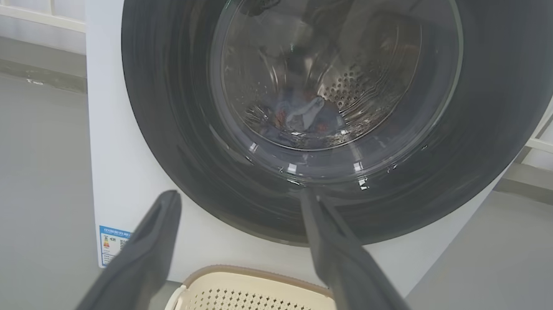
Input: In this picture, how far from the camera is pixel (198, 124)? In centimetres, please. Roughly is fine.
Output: 38 cm
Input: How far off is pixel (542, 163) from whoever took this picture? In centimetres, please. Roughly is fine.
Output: 152 cm
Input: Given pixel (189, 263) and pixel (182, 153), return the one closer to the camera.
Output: pixel (182, 153)
